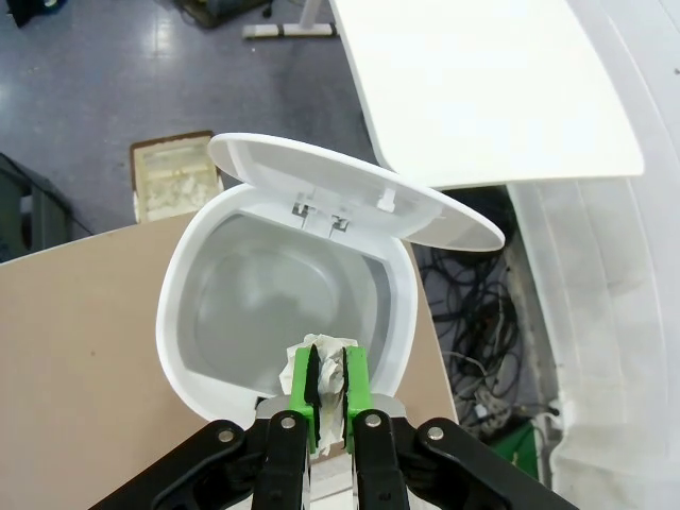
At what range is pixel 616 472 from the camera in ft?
3.476

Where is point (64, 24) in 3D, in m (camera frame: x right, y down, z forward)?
(-1.160, -1.006, 1.083)

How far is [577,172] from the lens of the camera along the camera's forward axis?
48.3 cm

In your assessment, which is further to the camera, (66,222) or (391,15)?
(66,222)

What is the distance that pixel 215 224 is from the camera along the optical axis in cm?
18.9

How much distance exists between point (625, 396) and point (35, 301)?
156.5 centimetres

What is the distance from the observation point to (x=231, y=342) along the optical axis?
296 millimetres

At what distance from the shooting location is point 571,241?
122.1cm

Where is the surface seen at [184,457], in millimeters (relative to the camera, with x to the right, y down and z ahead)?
(-38, 47, 81)

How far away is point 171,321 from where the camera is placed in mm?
173

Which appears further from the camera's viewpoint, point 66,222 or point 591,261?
point 591,261

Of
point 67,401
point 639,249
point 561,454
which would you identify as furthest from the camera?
point 561,454

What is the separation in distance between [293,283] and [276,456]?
24.3cm

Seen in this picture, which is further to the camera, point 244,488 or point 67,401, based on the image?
point 67,401

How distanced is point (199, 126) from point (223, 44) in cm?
39.8

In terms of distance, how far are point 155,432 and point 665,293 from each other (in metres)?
1.298

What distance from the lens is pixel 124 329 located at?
0.279m

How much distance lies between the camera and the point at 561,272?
1.293 metres

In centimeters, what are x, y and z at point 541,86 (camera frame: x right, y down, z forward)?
(31.1, -27.6, 49.8)

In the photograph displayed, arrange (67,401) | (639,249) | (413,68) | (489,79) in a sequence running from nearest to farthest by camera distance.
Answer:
(67,401) → (413,68) → (489,79) → (639,249)

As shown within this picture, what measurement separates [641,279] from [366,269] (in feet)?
3.834

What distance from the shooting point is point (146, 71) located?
117.7 cm

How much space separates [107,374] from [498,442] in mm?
1298
